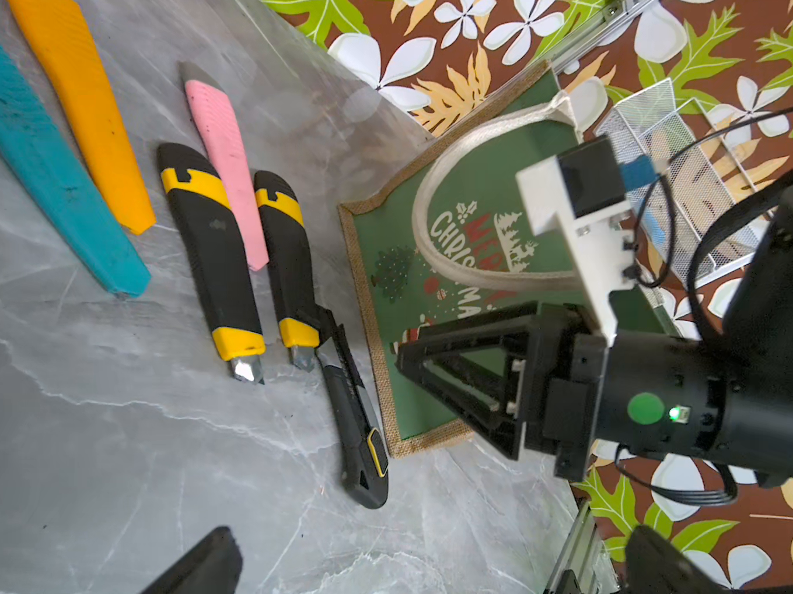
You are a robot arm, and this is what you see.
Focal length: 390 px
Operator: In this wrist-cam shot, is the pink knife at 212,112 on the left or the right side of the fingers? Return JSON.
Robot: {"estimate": "left"}
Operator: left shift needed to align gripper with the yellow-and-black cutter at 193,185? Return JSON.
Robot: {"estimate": true}
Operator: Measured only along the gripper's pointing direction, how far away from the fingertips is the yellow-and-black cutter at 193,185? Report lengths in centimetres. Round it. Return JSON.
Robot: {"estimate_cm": 21}
